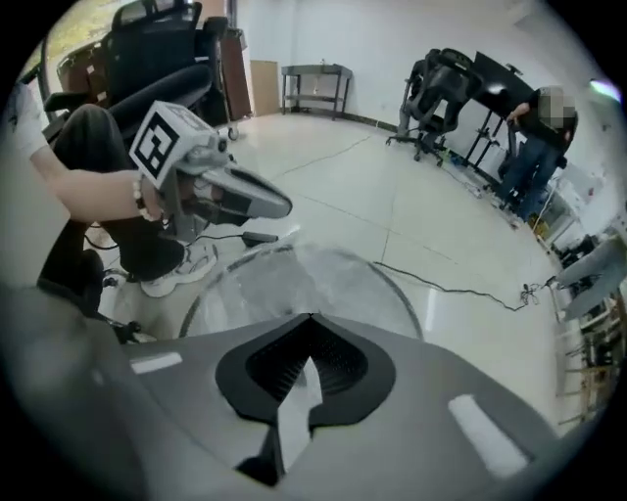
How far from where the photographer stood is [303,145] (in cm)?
109.3

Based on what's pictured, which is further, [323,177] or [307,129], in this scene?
[307,129]

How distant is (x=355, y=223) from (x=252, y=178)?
0.46m

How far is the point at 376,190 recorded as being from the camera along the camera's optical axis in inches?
28.55

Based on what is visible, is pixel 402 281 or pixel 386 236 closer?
pixel 402 281

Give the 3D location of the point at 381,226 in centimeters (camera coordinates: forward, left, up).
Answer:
(56.7, -27.8, 7.8)

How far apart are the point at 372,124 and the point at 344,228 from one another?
2.74m

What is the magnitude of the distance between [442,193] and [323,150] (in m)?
0.94

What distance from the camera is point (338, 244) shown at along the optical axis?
504 millimetres

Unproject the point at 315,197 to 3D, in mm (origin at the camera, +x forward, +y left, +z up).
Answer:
(655, -13, 222)

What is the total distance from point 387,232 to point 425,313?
0.32 m

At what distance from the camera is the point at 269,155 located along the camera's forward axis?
94.7 centimetres

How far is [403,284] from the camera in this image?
424 mm

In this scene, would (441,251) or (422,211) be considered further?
(422,211)

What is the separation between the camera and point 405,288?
1.367ft

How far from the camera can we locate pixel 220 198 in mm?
139

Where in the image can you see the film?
(291, 419)

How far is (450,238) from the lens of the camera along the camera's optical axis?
22.03 inches

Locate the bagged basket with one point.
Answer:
[293,280]
